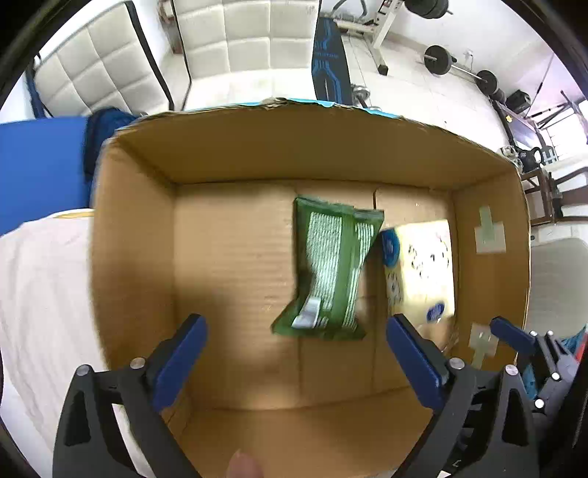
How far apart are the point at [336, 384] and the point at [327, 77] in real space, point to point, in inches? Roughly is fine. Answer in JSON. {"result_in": 48}
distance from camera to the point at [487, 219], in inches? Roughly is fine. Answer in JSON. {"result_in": 7}
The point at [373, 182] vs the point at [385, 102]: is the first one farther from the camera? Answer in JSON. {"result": false}
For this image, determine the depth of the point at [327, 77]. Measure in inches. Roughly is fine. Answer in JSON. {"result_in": 35}
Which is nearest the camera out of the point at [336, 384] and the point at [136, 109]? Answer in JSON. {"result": "point at [336, 384]"}
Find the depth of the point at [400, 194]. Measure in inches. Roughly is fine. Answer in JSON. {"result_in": 9}
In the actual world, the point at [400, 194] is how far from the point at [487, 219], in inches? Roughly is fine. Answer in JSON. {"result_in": 4}
